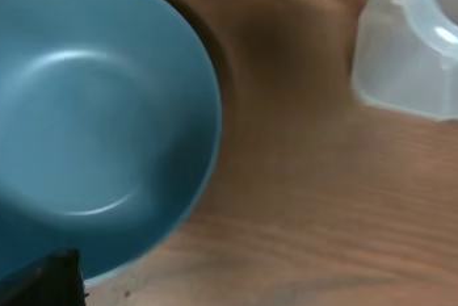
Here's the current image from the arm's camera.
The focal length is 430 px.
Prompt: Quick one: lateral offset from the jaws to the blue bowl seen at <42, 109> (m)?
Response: Estimate: 0.148 metres to the left.

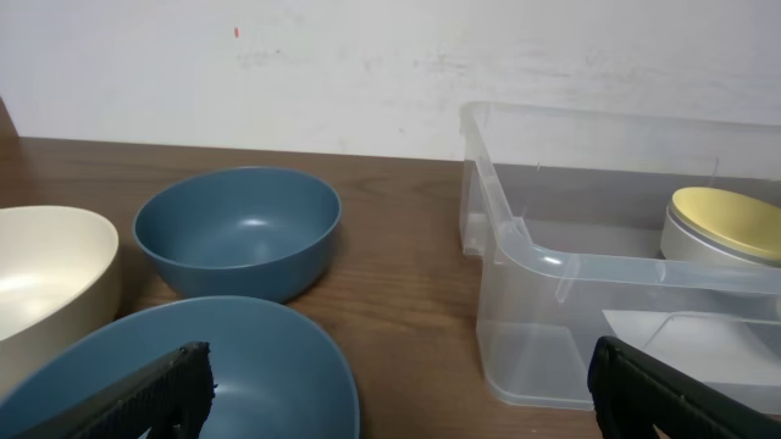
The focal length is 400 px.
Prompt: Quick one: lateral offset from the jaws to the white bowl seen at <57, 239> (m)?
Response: Estimate: 0.285 metres to the left.

